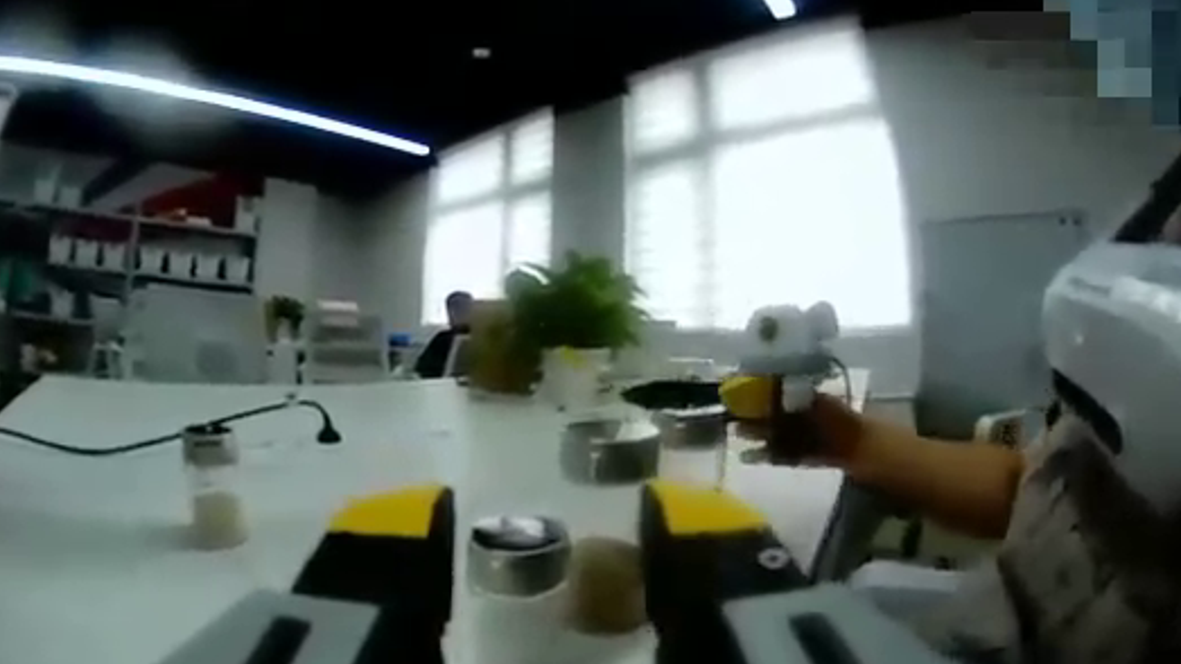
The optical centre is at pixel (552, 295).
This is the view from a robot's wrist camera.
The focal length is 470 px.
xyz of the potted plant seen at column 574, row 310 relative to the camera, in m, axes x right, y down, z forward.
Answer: [0.059, 0.074, 1.155]
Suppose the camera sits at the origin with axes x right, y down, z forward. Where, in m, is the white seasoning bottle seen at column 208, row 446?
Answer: [-0.244, 0.118, 0.257]
